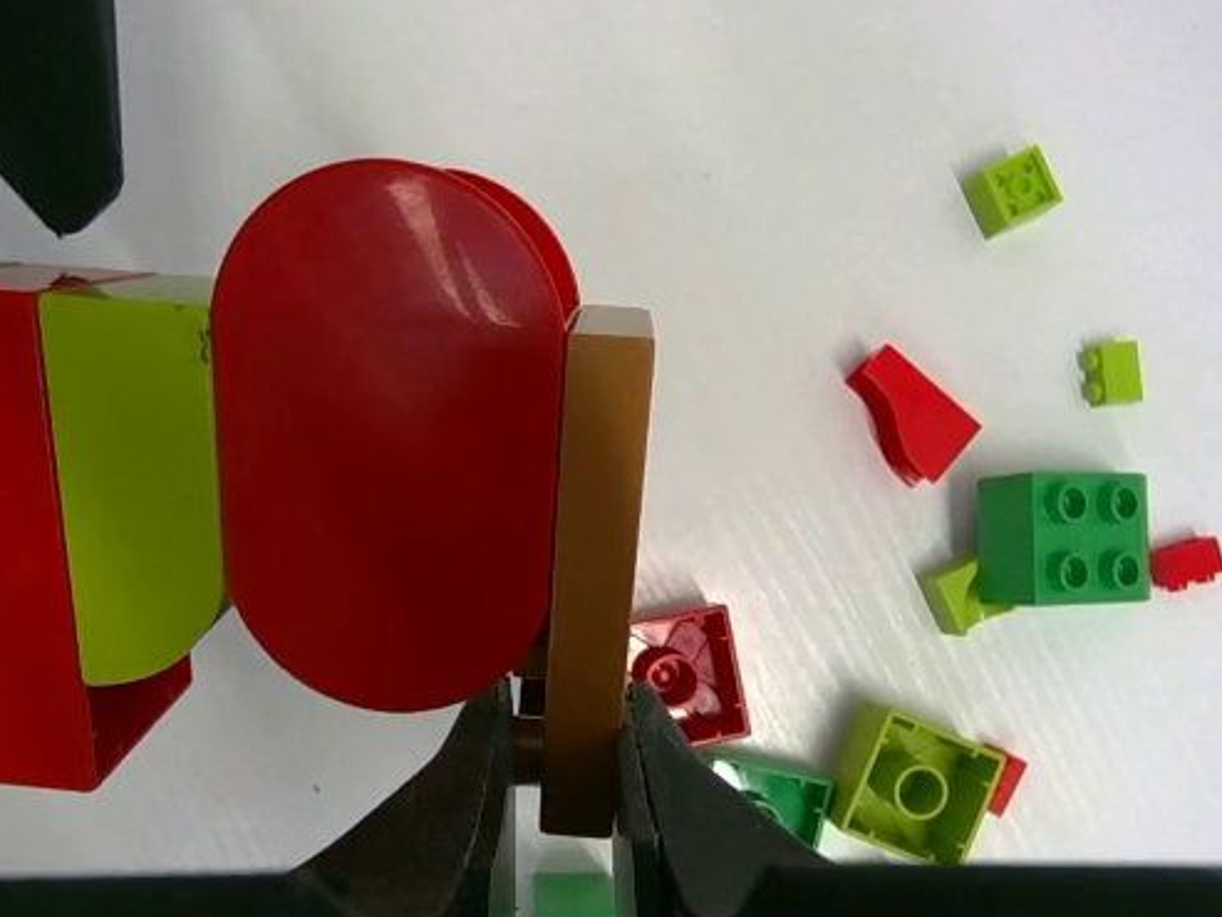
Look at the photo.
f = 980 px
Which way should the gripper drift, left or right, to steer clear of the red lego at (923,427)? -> Left.
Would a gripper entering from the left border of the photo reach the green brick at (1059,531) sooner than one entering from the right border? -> No.
